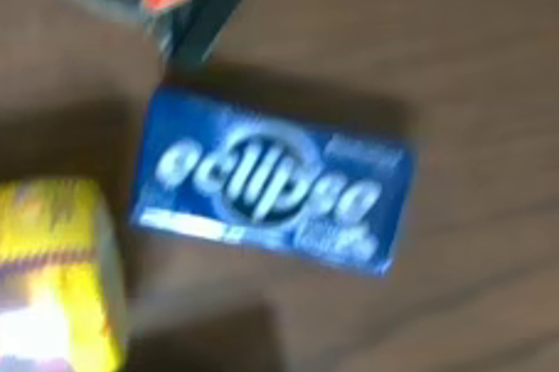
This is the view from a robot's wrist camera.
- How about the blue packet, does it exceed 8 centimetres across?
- no
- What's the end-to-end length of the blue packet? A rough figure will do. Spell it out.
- eight centimetres
